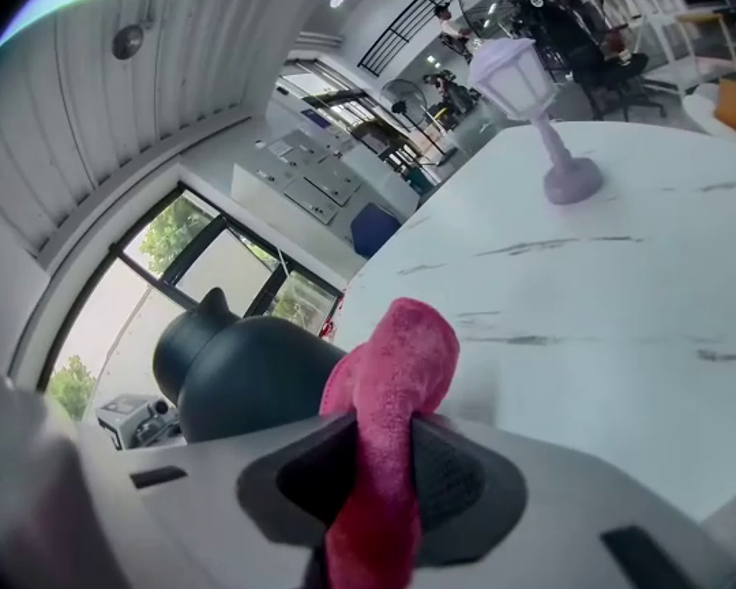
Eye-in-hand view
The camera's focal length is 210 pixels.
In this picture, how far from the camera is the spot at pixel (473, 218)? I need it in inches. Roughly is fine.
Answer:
about 12 in
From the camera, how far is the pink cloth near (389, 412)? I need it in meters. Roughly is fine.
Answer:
about 0.08 m
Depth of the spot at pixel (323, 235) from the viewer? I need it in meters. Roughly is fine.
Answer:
about 1.66 m
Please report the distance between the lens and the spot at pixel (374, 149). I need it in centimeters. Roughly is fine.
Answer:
about 303 cm
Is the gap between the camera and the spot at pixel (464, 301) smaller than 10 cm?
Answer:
no
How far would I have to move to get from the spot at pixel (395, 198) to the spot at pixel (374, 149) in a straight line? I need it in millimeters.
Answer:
about 1581 mm
